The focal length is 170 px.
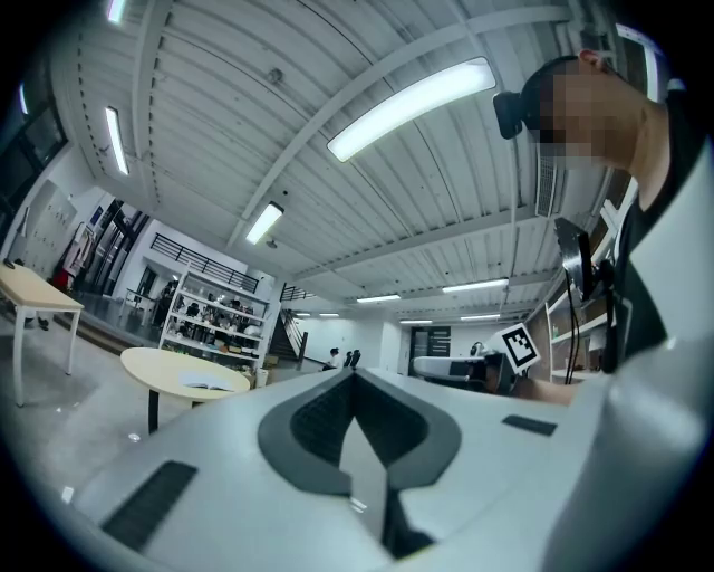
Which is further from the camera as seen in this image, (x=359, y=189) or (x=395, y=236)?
(x=395, y=236)

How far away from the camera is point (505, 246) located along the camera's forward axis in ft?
7.09

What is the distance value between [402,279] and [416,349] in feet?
13.63

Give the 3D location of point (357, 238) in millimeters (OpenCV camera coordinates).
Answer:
(6, -805, 2743)

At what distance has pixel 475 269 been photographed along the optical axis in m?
2.95

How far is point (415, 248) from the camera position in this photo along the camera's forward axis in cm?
244.7

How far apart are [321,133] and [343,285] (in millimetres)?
3878

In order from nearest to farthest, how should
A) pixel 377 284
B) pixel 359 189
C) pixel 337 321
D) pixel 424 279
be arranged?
pixel 359 189 → pixel 424 279 → pixel 377 284 → pixel 337 321

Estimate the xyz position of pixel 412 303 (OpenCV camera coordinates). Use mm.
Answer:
(1814, 547, 5389)

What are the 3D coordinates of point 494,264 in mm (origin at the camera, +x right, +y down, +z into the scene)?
(2585, -424, 2642)

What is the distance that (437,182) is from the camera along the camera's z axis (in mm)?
1566

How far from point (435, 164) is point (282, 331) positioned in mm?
7866

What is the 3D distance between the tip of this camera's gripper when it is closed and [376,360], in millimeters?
5928

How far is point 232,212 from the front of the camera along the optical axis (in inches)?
91.95

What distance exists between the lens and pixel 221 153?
1372 millimetres

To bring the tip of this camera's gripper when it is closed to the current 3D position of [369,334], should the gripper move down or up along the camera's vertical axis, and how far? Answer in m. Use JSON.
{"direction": "down", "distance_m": 1.677}

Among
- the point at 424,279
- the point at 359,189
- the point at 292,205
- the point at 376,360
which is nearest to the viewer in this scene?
the point at 359,189

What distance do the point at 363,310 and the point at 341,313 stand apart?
3.266ft

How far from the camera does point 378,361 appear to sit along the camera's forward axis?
17.749 feet

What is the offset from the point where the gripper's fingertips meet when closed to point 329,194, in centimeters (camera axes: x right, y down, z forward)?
(-35.5, -121.3, 184.9)

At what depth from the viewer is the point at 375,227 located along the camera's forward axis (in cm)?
242.4

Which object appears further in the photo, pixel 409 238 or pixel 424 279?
pixel 424 279

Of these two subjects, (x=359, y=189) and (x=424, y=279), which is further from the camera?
(x=424, y=279)

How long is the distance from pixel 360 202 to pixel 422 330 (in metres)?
6.27

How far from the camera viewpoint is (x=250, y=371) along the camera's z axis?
2878mm

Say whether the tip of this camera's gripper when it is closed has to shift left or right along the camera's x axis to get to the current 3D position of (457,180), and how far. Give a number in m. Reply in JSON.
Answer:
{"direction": "right", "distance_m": 1.071}

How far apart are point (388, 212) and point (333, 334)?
18.668 feet
